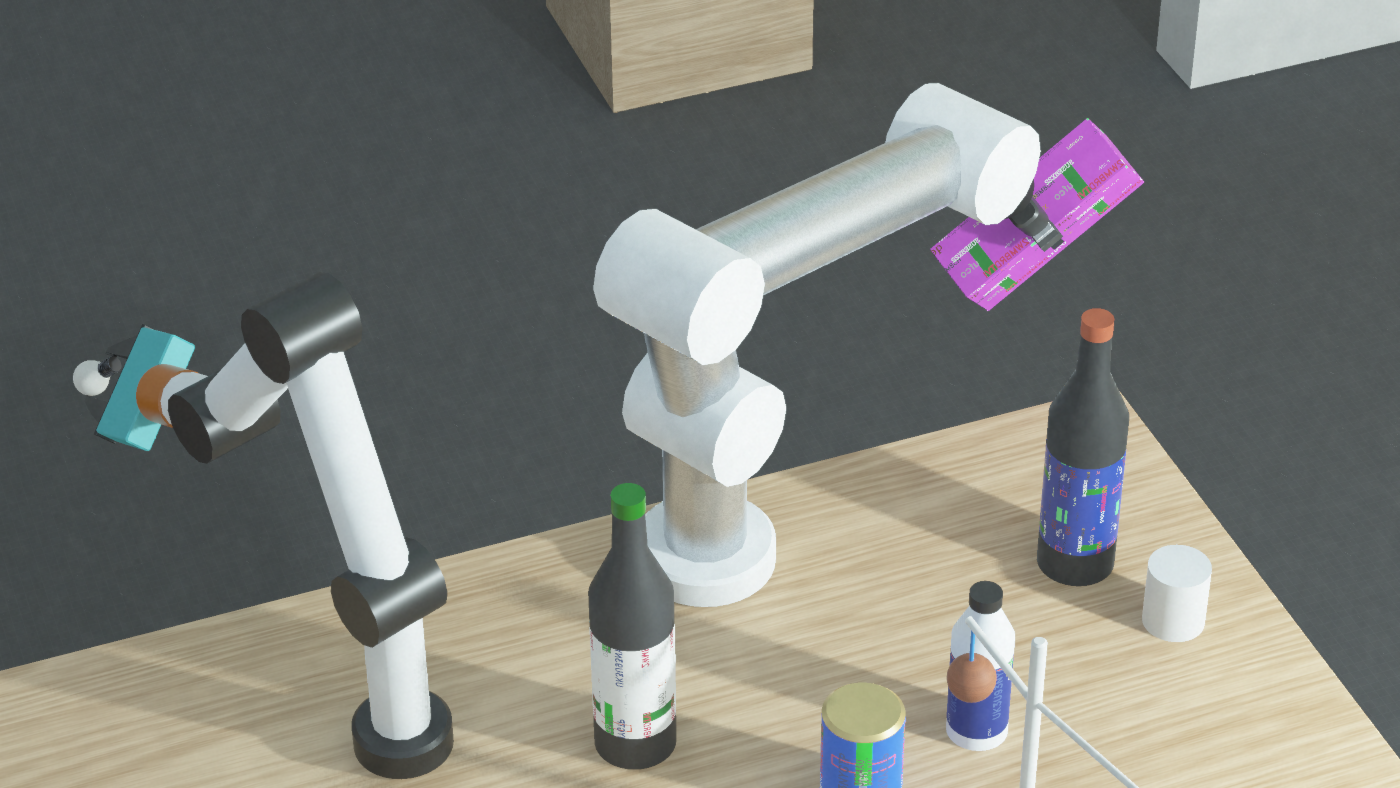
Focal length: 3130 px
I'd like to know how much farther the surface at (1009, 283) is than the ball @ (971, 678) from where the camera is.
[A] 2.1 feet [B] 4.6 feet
A
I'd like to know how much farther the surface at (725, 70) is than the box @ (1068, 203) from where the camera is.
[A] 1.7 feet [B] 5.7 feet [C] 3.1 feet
B
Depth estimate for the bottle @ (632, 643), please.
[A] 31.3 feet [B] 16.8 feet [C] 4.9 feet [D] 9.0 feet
D
